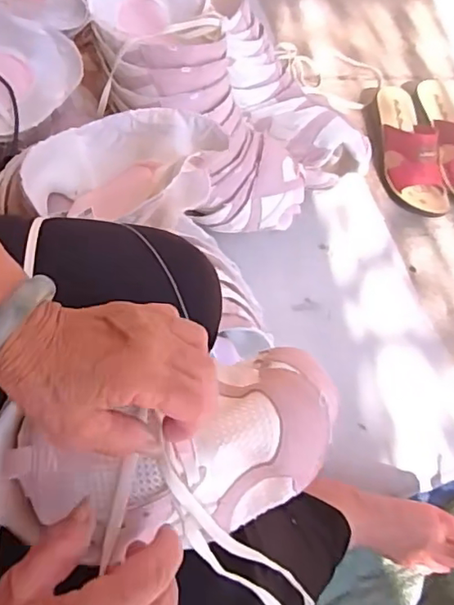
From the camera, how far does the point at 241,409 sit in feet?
1.186

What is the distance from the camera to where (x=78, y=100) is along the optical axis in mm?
694

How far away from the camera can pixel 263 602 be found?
400 mm

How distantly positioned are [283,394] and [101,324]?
141 mm

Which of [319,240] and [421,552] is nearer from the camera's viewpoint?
[421,552]

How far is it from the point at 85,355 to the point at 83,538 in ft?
0.319

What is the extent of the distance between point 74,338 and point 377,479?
0.606 metres

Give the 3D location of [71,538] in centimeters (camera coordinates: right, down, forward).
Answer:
(-8.1, 11.7, 29.2)

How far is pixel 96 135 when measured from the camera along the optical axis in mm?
567

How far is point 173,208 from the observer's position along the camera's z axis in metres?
0.556

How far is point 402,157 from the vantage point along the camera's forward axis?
2.947 ft

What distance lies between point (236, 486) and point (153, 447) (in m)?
0.078

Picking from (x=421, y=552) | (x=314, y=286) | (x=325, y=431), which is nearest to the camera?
(x=325, y=431)

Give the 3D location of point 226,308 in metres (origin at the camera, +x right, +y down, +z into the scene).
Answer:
(-0.006, 0.002, 0.654)

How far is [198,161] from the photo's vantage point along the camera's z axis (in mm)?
518

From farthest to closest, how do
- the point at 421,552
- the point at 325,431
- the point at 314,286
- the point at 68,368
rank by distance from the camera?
the point at 314,286 → the point at 421,552 → the point at 325,431 → the point at 68,368

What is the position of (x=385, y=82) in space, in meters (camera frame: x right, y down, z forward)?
(0.264, -0.384, 0.994)

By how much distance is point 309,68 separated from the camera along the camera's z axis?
0.976 metres

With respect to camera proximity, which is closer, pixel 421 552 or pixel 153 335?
pixel 153 335

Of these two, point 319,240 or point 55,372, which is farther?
point 319,240

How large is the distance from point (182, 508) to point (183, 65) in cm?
48.6

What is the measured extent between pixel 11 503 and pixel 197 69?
500 millimetres

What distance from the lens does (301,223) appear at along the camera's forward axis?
0.876m
